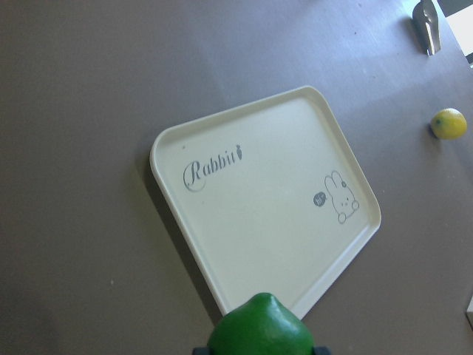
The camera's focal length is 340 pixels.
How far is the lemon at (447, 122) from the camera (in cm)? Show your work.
Physical size ~ 6.8 cm
Endpoints: (441, 110), (455, 138)
Size in pixels = sqrt((455 - 441)**2 + (138 - 110)**2) = 31 px
Depth = focal length * physical size / size in pixels = 340 * 6.8 / 31 = 74.6 cm
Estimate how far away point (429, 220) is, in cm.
61.3
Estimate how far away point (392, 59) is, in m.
0.73
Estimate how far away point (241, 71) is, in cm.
42.6
